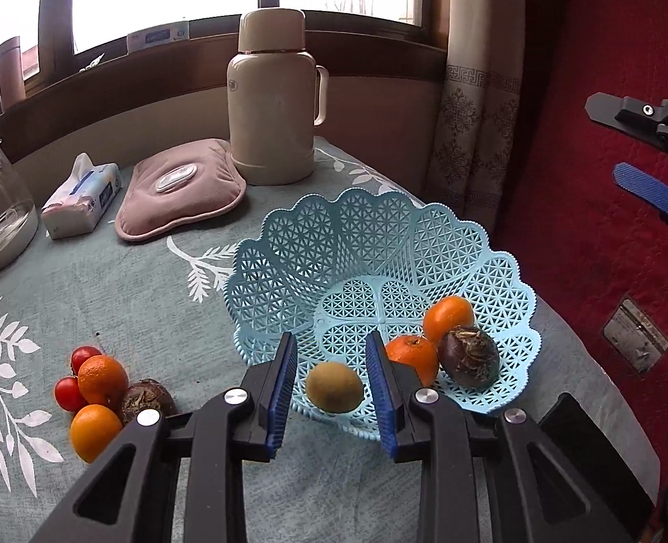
(1) How much extra depth does the point at [398, 298] have over the dark passion fruit at [470, 355] (centimeters)? Return JSON.
Solution: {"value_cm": 8.8}
(2) Which of the green-brown kiwi at [334, 388] and the tissue pack at [82, 200] is at the greater distance from the camera? Return JSON.
Solution: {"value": "tissue pack"}
(3) Is the beige thermos jug at [273, 102] out past 15 cm from the camera? Return JSON.
Solution: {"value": true}
(4) Tell me how far into the scene the light blue lattice basket at [382, 236] sits, measured from the camera. (Unit: centimeters) Return JSON.
Solution: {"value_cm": 27.3}
(5) Taking 40 cm as the threshold, is the point at [566, 125] beyond it from the camera? Return JSON.
Solution: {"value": true}
(6) What's the z-distance of the point at [280, 402] from the camera (centimeters)? Return JSON.
Solution: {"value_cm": 8.4}
(7) Let me know whether the point at [522, 359] is farther from the camera than 8 cm. Return JSON.
Solution: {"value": true}
